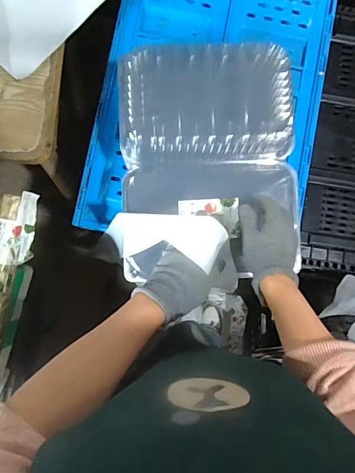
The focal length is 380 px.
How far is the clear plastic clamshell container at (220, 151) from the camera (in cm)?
57.4
